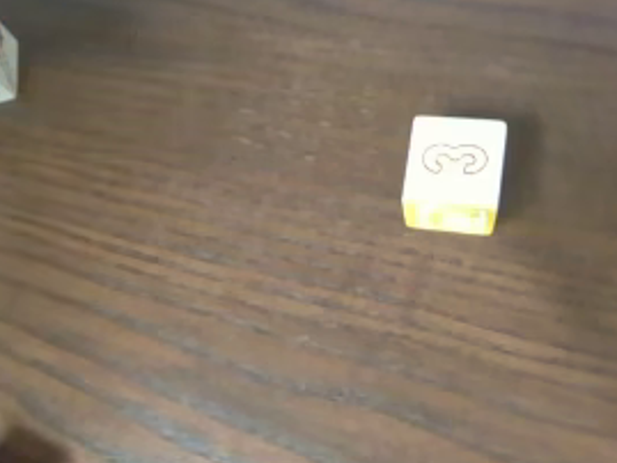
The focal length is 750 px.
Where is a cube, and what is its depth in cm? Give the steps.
Position in the image: (457, 145)
Opposite edges: (447, 229), (459, 120)
Size in pixels = √((459 - 447)² + (229 - 120)²) = 110 px
True size ≈ 3.7 cm
Depth = focal length · true size / size in pixels = 750 · 3.7 / 110 = 25.2 cm
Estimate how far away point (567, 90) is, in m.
0.264
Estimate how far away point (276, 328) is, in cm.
27.2
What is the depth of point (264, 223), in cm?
28.3
